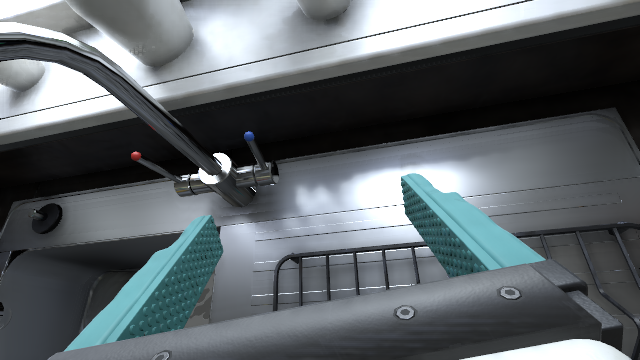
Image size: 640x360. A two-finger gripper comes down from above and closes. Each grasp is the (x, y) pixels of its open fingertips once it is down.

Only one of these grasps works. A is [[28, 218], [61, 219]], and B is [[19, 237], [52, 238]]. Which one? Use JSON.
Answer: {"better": "A", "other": "misses"}

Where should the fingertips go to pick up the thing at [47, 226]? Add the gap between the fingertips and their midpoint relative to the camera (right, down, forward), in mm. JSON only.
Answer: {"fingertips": [[32, 238], [58, 198]], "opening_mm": 71, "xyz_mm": [-448, 62, 533]}

